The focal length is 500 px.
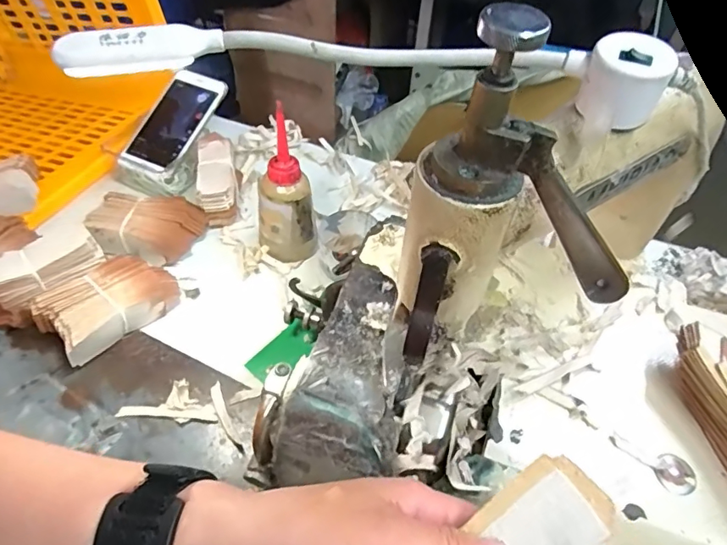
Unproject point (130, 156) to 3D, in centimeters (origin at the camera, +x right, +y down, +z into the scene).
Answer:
(-29.0, -14.5, 62.2)

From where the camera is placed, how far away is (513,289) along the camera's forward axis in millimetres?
392

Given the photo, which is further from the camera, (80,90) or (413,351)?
(80,90)

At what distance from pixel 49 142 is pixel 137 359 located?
375 mm

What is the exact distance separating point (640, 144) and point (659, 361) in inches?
6.77

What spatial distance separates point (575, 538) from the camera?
0.213m

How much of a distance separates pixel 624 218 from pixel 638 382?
0.401 feet

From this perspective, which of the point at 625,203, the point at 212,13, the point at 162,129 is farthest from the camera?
the point at 212,13

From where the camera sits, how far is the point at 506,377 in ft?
1.125

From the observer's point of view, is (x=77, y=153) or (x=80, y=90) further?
(x=80, y=90)

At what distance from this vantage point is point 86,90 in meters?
0.755

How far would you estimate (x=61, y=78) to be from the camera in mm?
810

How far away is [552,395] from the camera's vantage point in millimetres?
334

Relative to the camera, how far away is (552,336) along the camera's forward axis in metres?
0.358

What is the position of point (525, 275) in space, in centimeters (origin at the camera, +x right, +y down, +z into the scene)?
(13.1, 0.2, 40.4)

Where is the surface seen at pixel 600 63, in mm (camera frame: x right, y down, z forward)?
(119, -105, 252)

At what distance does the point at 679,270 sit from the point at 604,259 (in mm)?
443

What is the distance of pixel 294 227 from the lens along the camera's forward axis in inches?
21.33

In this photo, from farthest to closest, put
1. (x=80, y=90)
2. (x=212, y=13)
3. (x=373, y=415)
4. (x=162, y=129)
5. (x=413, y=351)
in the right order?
1. (x=212, y=13)
2. (x=80, y=90)
3. (x=162, y=129)
4. (x=373, y=415)
5. (x=413, y=351)

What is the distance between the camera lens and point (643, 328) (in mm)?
377

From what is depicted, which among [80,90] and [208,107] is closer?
[208,107]

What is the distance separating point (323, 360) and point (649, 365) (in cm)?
23.4

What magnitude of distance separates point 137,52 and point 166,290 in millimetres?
293
